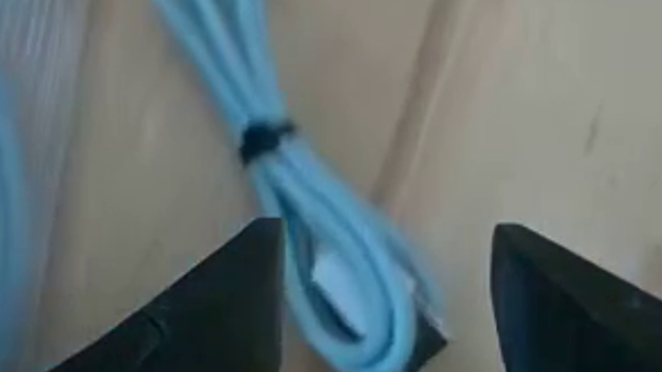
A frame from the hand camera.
In this image, the depth of the spot at (504, 214) is roughly 16.4 cm.
Straight-line distance, the spot at (570, 12) to the spot at (461, 187): 5.1 cm.
The image puts the spot at (345, 89) at a depth of 17.1 cm.
